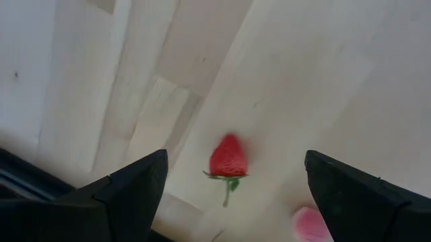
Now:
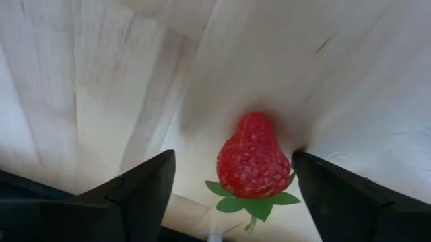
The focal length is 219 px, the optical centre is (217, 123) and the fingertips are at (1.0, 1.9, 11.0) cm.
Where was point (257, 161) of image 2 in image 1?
[230, 159]
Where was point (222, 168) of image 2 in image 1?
[211, 164]
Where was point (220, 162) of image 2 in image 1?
[210, 162]
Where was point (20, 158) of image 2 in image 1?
[80, 166]
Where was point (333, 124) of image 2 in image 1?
[269, 143]
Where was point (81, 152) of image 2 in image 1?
[125, 162]
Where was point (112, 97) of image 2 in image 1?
[154, 128]
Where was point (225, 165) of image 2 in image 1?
[213, 162]
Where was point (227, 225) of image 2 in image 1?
[215, 231]
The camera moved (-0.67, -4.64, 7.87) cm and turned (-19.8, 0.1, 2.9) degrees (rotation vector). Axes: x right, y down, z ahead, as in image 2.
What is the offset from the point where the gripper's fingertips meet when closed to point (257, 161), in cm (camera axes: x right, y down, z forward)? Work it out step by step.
In image 1: (230, 159)
Lens distortion: small
Corrected for the turn = (230, 159) rotated by (19.8, -0.1, -2.9) degrees = (230, 82)
Parallax in y = 82 - 161 = -79 px
Pixels from centre = 82 - 123 = -41 px
Depth = (focal length * move down - pixels from centre * move ahead) / parallax = (219 * (-4.64) - (-41) * 7.87) / (-79) = (-1016.16 - (-322.67)) / (-79) = -693.49 / (-79) = 8.8 cm
Right of the camera = (x - centre x) * depth / focal length = (257 - 217) * 8.8 / 219 = 1.6 cm
Down from the camera = (y - centre y) * depth / focal length = (161 - 123) * 8.8 / 219 = 1.5 cm
Offset = (right, down, depth) - fingertips = (1.6, 1.5, 8.8) - (1.0, 1.9, 11.0) = (0.6, -0.4, -2.2) cm
If I closed now, would that point be between the fingertips? maybe
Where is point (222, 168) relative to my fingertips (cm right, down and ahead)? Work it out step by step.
In image 1: (211, 164)
Lens distortion: small
Corrected for the turn = (211, 164) rotated by (19.8, -0.1, -2.9) degrees = (211, 88)
Parallax in y = 88 - 168 = -80 px
Pixels from centre = 88 - 123 = -35 px
Depth = (focal length * move down - pixels from centre * move ahead) / parallax = (219 * (-4.64) - (-35) * 7.87) / (-80) = (-1016.16 - (-275.45)) / (-80) = -740.71 / (-80) = 9.3 cm
Right of the camera = (x - centre x) * depth / focal length = (222 - 217) * 9.3 / 219 = 0.2 cm
Down from the camera = (y - centre y) * depth / focal length = (168 - 123) * 9.3 / 219 = 1.9 cm
Offset = (right, down, depth) - fingertips = (0.2, 1.9, 9.3) - (1.0, 1.9, 11.0) = (-0.8, 0.0, -1.7) cm
If I closed now, would that point be between the fingertips? yes
